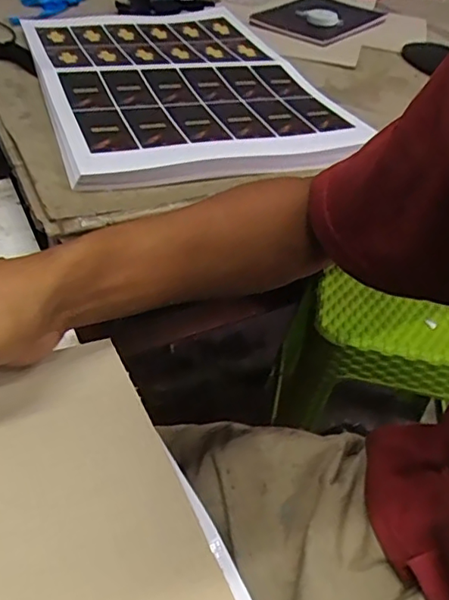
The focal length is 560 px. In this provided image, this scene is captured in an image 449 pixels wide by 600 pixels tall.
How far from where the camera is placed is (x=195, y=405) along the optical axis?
1437 millimetres

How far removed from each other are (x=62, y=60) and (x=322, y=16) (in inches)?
19.01

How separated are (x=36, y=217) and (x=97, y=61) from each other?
31.7 centimetres

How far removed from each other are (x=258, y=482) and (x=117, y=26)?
2.314 ft

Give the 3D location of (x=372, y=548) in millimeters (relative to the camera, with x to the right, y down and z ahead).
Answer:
(121, 203, 462)

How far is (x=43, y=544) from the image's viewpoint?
27.1 centimetres

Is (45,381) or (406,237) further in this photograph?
(406,237)

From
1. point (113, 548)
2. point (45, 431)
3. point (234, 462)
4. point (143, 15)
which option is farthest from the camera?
point (143, 15)

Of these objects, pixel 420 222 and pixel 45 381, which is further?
pixel 420 222

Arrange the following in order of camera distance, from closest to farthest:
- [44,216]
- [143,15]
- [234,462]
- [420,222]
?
[420,222] < [44,216] < [234,462] < [143,15]

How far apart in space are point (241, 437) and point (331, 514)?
0.12 m

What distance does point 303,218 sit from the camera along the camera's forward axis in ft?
1.45

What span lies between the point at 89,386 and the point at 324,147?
379 millimetres

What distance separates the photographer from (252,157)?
1.806ft

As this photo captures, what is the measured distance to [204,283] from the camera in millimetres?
399

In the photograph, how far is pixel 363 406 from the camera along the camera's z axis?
1.28m

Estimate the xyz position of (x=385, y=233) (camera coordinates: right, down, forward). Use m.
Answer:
(0.114, -0.047, 0.393)

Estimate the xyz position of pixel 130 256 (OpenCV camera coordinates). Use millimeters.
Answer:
(-59, -27, 348)

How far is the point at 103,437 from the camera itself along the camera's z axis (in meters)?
0.32

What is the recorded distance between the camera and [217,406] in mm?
1448

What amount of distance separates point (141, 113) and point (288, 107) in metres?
0.18

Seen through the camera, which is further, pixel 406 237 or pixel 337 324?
pixel 337 324

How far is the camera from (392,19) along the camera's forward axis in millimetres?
985
